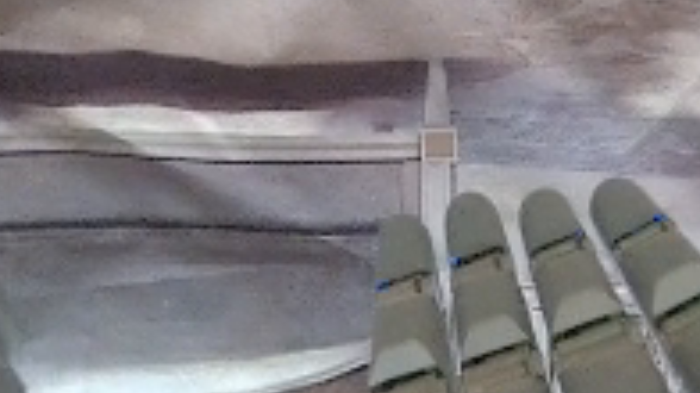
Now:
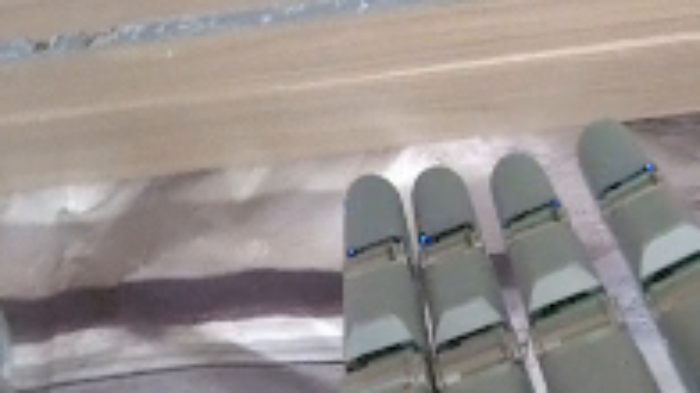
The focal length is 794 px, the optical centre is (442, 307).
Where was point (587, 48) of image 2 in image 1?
out of view
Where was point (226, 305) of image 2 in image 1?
[95, 88]
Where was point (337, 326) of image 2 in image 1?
[219, 124]
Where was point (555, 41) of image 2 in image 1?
out of view
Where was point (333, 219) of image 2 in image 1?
[219, 3]
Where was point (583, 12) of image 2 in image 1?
out of view
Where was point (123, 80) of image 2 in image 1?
out of view
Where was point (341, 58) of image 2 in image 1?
out of view
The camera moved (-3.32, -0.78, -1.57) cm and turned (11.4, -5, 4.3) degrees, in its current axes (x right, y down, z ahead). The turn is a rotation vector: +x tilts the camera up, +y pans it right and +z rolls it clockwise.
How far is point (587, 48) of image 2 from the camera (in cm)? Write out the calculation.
Match in image 1: out of view, so can't triangulate
Depth: about 42.3 cm
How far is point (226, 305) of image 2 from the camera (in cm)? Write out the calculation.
Match in image 1: (95, 88)
Lens distortion: small, but non-square pixels can throw off triangulation
Depth: about 60.9 cm
